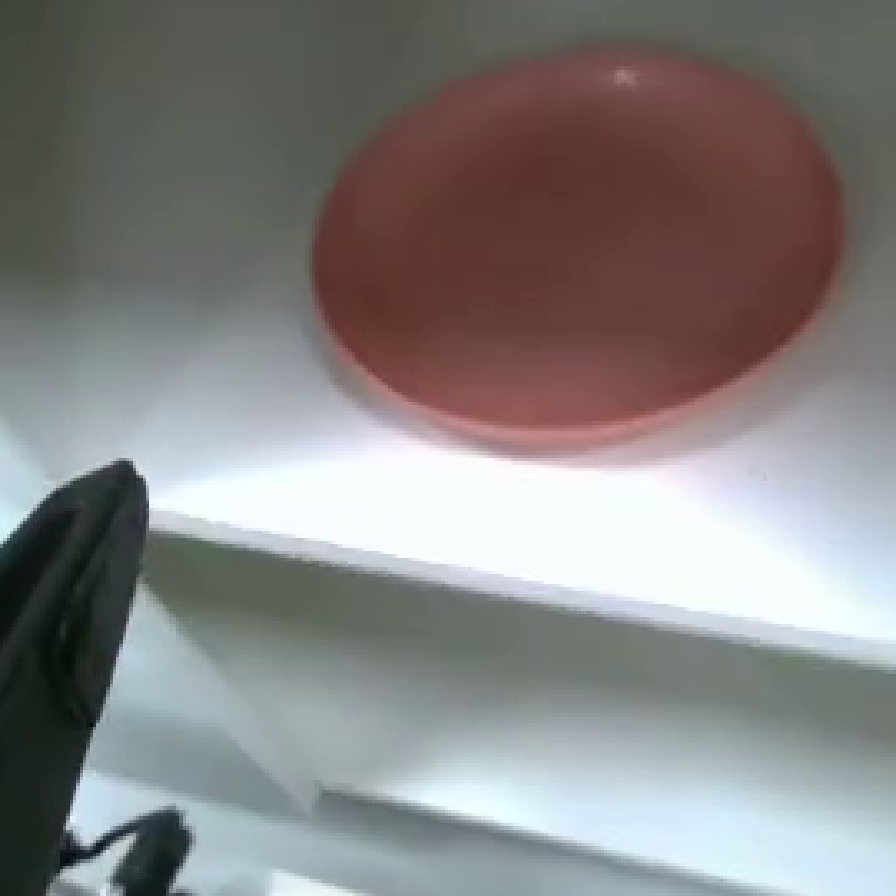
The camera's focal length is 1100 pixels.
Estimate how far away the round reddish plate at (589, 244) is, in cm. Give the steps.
Real size ≈ 15.1 cm
Edge pixels: (327, 319), (834, 174)
Size in the image = √((834 − 327)² + (319 − 174)²) = 527 px
Depth = focal length × real size / size in the image = 1100 × 15.1 / 527 = 31.5 cm
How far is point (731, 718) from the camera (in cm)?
53.9
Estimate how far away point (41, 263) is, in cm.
37.5
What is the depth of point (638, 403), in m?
0.293
